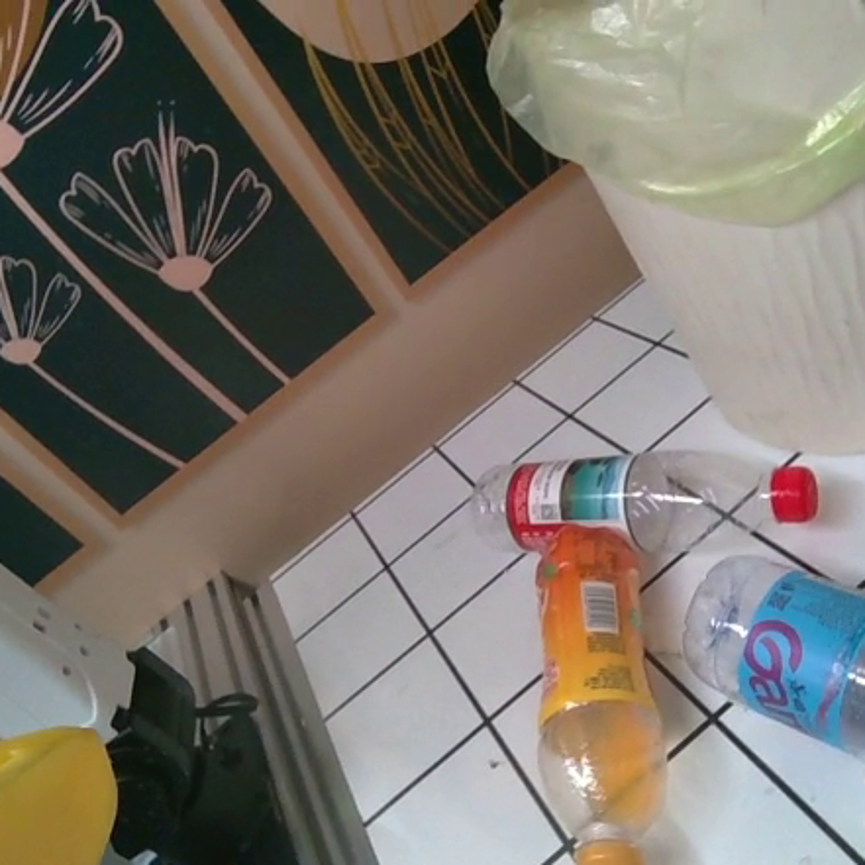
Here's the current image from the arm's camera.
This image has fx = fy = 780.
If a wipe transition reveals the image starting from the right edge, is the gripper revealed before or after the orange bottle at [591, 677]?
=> after
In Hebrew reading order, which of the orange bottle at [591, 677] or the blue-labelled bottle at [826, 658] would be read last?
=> the orange bottle
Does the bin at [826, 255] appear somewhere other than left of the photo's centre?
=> yes
